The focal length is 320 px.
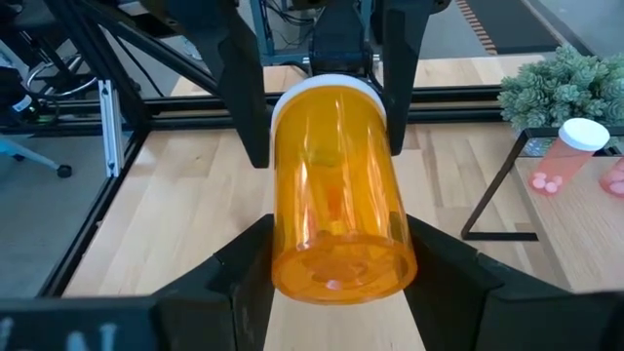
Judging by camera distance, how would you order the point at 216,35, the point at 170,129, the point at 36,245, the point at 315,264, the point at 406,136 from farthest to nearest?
1. the point at 36,245
2. the point at 170,129
3. the point at 406,136
4. the point at 216,35
5. the point at 315,264

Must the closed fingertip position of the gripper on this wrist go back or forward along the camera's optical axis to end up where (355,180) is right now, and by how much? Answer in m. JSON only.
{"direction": "back", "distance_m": 0.019}

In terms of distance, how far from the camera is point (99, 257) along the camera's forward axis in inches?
16.38

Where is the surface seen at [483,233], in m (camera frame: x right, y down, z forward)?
(0.214, 0.076, 0.391)

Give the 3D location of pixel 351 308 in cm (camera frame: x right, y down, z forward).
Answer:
(4.4, 15.0, 34.8)

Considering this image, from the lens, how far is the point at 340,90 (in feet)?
0.372

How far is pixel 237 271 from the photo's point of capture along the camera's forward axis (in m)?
0.065

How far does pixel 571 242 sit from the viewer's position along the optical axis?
0.228m

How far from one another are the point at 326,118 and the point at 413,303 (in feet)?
0.213

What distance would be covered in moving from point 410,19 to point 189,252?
1.275 ft

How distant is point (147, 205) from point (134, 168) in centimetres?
9.1

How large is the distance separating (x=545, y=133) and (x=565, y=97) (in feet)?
0.546

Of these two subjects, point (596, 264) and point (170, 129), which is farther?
point (170, 129)

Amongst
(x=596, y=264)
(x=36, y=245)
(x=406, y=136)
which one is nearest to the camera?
(x=596, y=264)

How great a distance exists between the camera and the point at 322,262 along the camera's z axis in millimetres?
83

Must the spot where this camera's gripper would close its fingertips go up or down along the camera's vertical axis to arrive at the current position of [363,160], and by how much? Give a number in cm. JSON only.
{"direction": "up", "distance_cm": 2.2}

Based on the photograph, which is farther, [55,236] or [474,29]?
[474,29]

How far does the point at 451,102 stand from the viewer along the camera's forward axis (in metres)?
0.538

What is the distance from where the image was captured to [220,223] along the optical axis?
17.07 inches

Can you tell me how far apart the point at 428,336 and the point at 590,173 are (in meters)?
0.269

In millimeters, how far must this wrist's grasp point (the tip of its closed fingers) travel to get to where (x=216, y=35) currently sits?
88

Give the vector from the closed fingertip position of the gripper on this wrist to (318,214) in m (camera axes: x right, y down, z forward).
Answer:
(-0.009, -0.007, -0.024)

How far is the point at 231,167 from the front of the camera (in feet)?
1.640

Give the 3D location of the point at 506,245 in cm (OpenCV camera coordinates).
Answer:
(23.8, 8.8, 38.2)

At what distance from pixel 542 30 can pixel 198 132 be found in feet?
8.993

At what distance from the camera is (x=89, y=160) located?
5.548 feet

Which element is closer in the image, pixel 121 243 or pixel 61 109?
pixel 121 243
